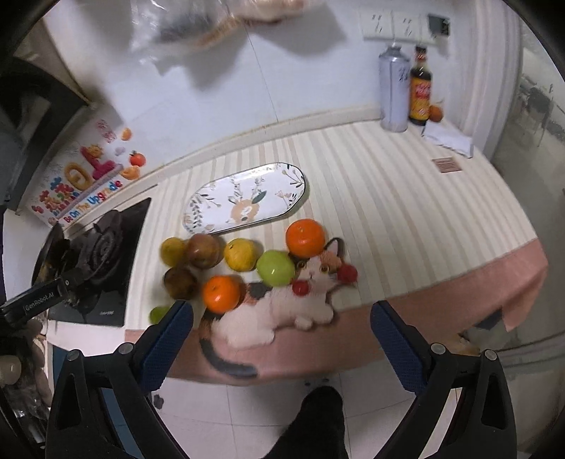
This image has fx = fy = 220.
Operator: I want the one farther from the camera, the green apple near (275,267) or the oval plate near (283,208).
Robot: The oval plate.
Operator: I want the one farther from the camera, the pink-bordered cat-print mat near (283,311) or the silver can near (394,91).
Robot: The silver can.
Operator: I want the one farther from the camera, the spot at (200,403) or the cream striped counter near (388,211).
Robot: The spot at (200,403).
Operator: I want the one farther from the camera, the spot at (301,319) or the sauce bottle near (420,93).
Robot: The sauce bottle near (420,93).
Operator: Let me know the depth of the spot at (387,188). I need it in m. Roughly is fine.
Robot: Roughly 0.40 metres.
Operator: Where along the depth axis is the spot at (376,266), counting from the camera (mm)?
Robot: Roughly 330 millimetres.
